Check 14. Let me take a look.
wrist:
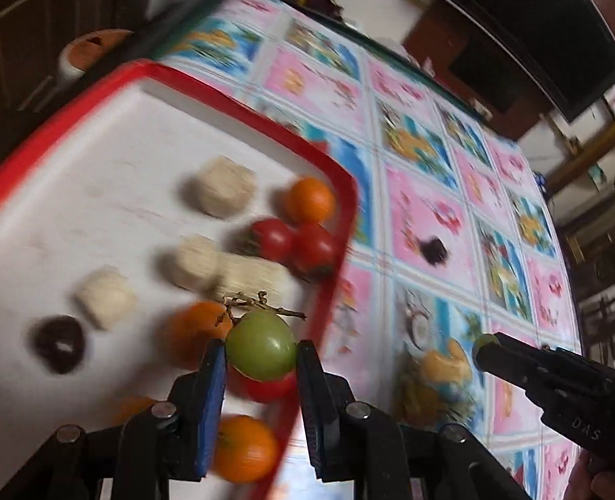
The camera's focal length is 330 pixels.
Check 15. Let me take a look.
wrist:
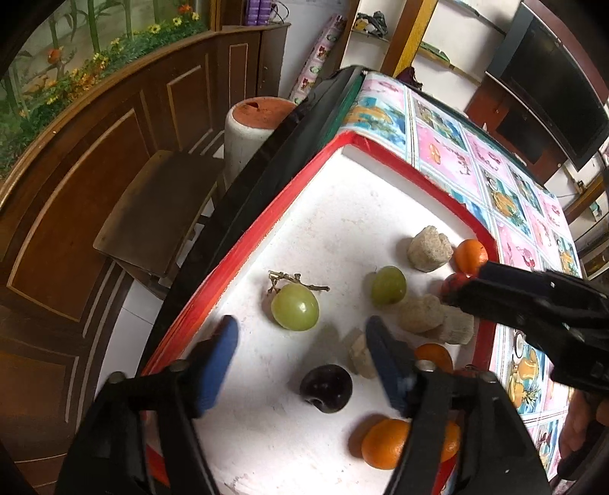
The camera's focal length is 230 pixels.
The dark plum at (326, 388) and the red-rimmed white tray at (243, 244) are 9 cm apart.
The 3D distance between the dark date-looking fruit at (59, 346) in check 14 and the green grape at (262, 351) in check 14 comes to 9 cm.
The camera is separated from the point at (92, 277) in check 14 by 13 cm.
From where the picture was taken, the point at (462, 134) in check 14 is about 52 cm away.
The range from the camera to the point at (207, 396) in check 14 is 8 cm.
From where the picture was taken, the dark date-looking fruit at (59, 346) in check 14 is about 11 cm away.
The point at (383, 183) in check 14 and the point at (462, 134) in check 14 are 33 cm apart.
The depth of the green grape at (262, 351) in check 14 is 11 cm.
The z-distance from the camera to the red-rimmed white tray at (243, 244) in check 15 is 13 cm.
